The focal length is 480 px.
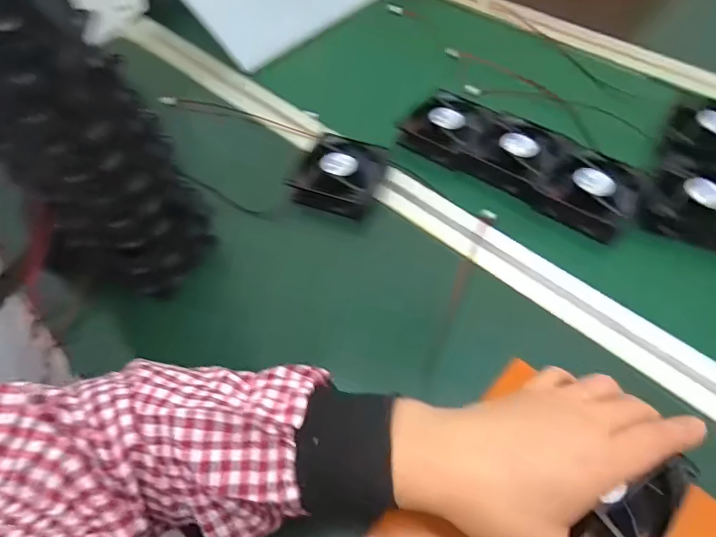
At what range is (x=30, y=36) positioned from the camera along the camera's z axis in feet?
0.808

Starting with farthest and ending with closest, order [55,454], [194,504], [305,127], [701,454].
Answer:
[305,127] > [701,454] > [194,504] > [55,454]

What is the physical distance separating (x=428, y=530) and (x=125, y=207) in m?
0.306

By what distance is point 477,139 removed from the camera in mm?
484

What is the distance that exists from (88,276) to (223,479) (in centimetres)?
28.1

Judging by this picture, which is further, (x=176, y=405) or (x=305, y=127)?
(x=305, y=127)

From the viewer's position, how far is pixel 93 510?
8.56 inches

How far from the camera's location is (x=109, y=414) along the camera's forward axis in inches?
9.74

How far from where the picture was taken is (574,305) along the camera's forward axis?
1.291 ft

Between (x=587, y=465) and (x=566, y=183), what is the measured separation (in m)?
0.278

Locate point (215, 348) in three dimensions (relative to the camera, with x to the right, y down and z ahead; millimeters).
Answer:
(-150, 84, 506)

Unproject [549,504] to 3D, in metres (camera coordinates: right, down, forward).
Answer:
(0.092, 0.113, 0.230)

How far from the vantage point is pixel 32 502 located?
0.200m

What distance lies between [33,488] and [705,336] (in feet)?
1.621

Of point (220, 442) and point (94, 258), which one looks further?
point (94, 258)

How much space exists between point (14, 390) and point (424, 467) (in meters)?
0.201

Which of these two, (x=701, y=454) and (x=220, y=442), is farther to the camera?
(x=701, y=454)

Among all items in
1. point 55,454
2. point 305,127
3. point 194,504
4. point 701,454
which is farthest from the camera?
point 305,127

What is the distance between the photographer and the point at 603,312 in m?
0.389

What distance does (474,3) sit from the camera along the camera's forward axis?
2.195 ft

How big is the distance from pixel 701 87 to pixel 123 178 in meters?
0.602

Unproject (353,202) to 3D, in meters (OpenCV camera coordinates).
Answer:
(-0.004, -0.062, 0.453)

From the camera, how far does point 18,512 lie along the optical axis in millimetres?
194
